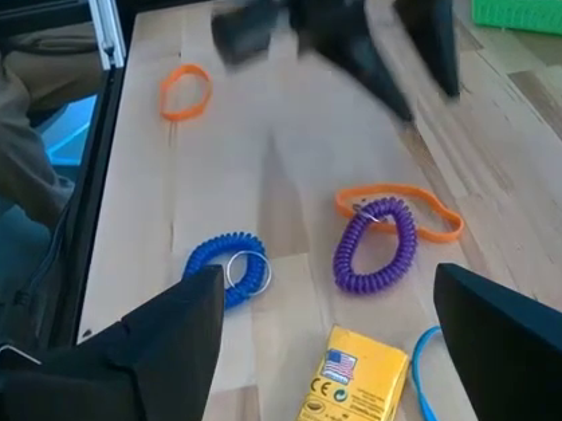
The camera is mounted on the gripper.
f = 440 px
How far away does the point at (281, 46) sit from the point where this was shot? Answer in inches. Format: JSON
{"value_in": 15.9}

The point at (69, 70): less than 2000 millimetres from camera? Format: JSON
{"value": true}

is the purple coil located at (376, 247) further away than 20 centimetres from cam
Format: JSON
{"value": true}

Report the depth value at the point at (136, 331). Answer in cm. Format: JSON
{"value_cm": 7.0}

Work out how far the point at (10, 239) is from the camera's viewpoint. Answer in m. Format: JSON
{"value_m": 1.371}

